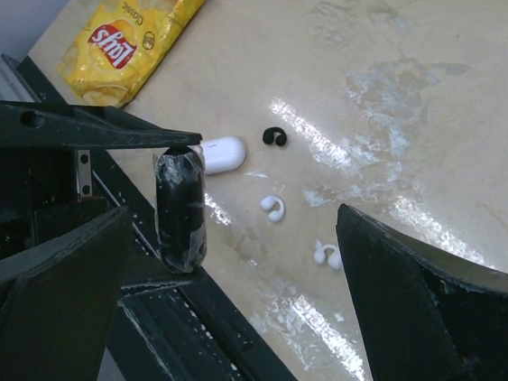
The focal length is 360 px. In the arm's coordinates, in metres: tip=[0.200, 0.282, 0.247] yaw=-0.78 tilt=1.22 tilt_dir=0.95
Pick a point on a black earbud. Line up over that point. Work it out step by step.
Black earbud: pixel (274, 137)
Where the gripper would land: (322, 253)
Offset right in the picture ≈ -0.044 m
Offset up in the picture ≈ 0.128 m
Picture right, in the arm's axes = (cos(yaw), sin(yaw)) = (cos(-0.78), sin(-0.78)) = (0.711, -0.703)
Picture up, in the arm's axes = (-sin(yaw), cos(yaw)) = (0.703, 0.711)
Move = offset right × picture right + offset up × picture up = -0.044 × (0.711, -0.703) + 0.128 × (0.703, 0.711) = (0.059, 0.122) m
Target = tip + move = (0.200, 0.282) + (0.059, 0.122) = (0.259, 0.404) m
Distance to move = √(0.059² + 0.122²) = 0.136 m
Lined up before moving (within 0.02 m)? 0.136 ≥ 0.02, so no
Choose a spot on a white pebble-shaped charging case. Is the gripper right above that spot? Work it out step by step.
White pebble-shaped charging case: pixel (223, 154)
Where the gripper would land: (322, 253)
Offset right in the picture ≈ -0.098 m
Offset up in the picture ≈ 0.108 m
Picture right, in the arm's axes = (cos(yaw), sin(yaw)) = (cos(-0.78), sin(-0.78)) = (0.711, -0.703)
Picture up, in the arm's axes = (-sin(yaw), cos(yaw)) = (0.703, 0.711)
Move = offset right × picture right + offset up × picture up = -0.098 × (0.711, -0.703) + 0.108 × (0.703, 0.711) = (0.006, 0.146) m
Target = tip + move = (0.200, 0.282) + (0.006, 0.146) = (0.206, 0.428) m
Distance to move = √(0.006² + 0.146²) = 0.146 m
Lined up (within 0.02 m)? 0.146 ≥ 0.02, so no
